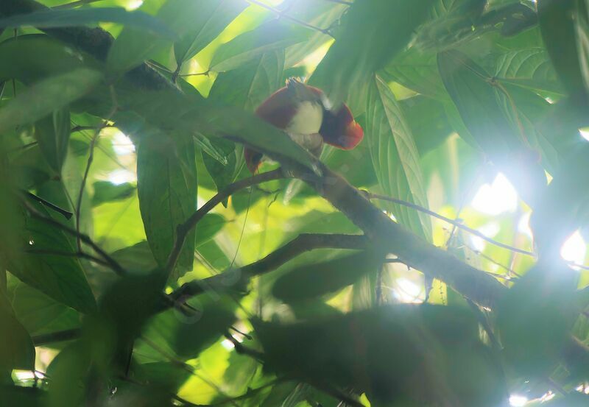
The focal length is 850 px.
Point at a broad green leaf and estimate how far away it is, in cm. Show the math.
Location: (395, 157)
Opposite edges: (375, 79), (422, 237)
Apparent size = sqrt((422 - 375)**2 + (237 - 79)**2) = 165 px
Real size ~ 14.7 cm
Distance from the camera = focal length * real size / apparent size = 850 * 14.7 / 165 = 75.7 cm
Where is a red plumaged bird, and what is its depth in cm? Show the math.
Location: (307, 121)
Opposite edges: (255, 113), (361, 128)
Apparent size = sqrt((361 - 255)**2 + (128 - 113)**2) = 107 px
Real size ~ 11.0 cm
Distance from the camera = focal length * real size / apparent size = 850 * 11.0 / 107 = 87.4 cm
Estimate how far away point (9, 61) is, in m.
0.534
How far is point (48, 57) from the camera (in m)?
0.540
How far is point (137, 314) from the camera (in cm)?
47.1
